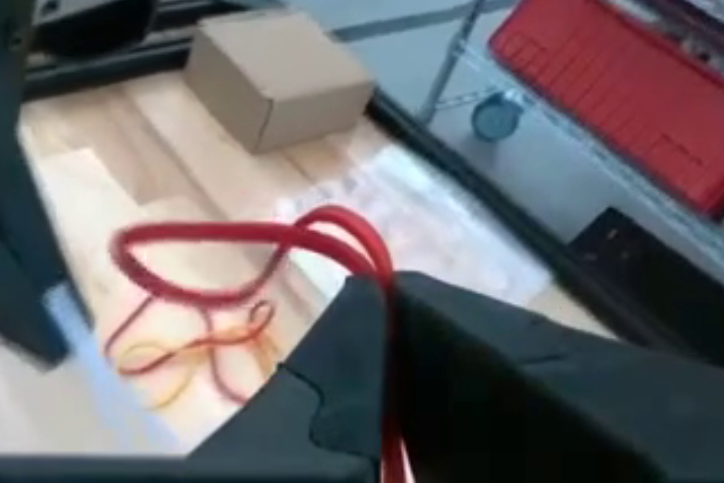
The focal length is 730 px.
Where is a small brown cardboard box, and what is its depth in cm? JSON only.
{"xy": [276, 80], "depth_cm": 54.0}
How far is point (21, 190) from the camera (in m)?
0.146
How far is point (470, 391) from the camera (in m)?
0.071
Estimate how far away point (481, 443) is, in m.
0.060
